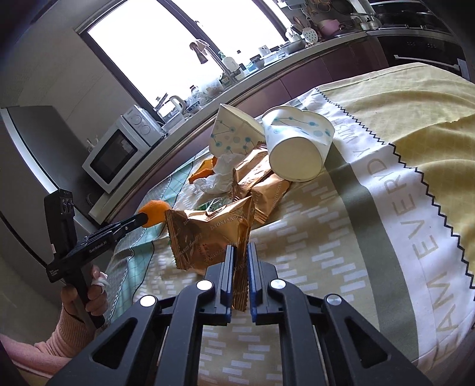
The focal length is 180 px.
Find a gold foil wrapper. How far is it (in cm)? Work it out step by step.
Position in the image: (266, 193)
Edge pixels: (252, 187), (276, 203)
Size in pixels = sqrt((276 - 252)^2 + (203 - 187)^2) = 29 px
Physical size ≈ 2.9 cm
Depth = focal length * physical size / size in pixels = 180 * 2.9 / 29 = 18.0 cm
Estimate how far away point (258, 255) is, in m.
0.150
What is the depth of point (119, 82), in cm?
85.3
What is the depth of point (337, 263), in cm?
10.6
